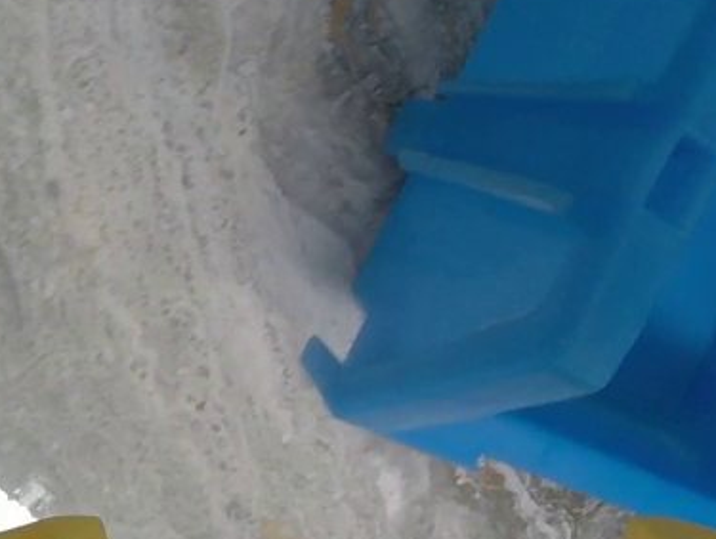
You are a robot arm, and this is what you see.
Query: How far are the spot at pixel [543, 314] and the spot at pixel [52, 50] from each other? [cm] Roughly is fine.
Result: 13 centimeters
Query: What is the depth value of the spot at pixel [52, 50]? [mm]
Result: 178 millimeters
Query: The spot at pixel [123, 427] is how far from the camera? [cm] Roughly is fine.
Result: 20 centimeters
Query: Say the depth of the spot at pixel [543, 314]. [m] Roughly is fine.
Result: 0.12 meters
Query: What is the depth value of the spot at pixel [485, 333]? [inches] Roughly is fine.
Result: 5 inches
